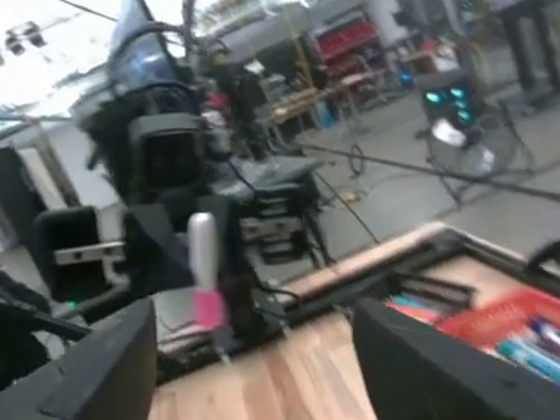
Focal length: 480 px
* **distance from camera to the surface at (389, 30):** 4.552 m
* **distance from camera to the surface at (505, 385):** 0.070 m
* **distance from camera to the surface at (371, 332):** 0.099 m
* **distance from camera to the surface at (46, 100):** 3.894 m
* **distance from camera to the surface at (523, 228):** 2.646 m
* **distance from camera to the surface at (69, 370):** 0.068 m
